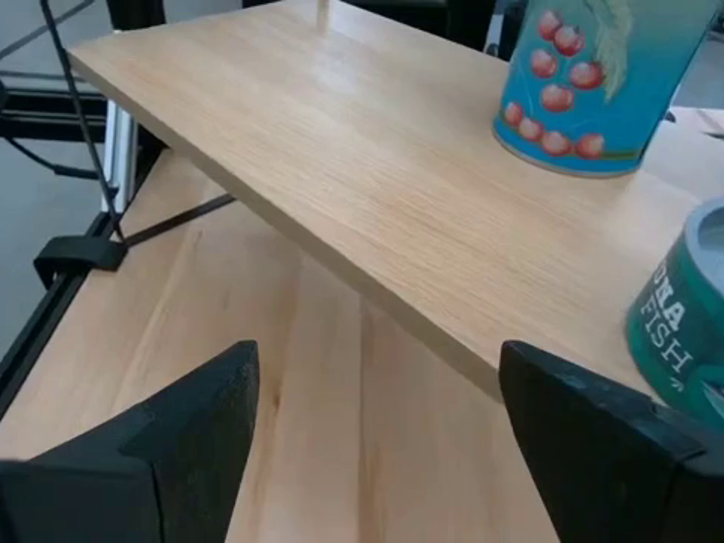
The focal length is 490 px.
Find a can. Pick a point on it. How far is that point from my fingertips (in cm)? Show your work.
Where the fingertips would meet: pixel (386, 359), depth ≈ 10.9 cm
Can: pixel (604, 50), depth ≈ 17.4 cm
Forward = object depth − fingertip depth = 17.4 − 10.9 = 6.5 cm
Right of the fingertips ≈ 8.5 cm
Down from the fingertips ≈ -9.9 cm
Straight-line distance = √(forward² + right² + down²) = √(6.5² + 8.5² + (-9.9)²) = 14.6 cm
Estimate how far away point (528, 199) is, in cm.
18.7
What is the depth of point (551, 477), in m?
0.09
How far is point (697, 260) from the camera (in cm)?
11.1
